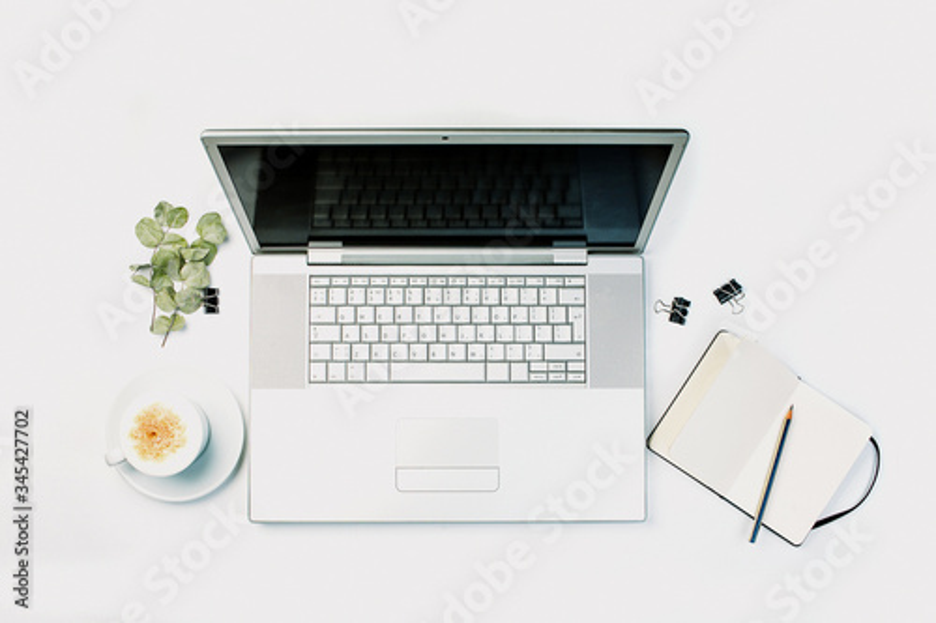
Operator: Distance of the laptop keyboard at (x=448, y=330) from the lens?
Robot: 927 millimetres
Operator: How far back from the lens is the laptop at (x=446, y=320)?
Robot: 928 millimetres
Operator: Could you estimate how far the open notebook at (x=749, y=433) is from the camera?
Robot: 937 millimetres
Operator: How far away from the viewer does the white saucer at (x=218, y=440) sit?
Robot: 944 millimetres
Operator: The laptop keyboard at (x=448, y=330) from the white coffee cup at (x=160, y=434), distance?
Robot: 294 millimetres
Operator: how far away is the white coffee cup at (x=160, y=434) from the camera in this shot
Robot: 897 millimetres
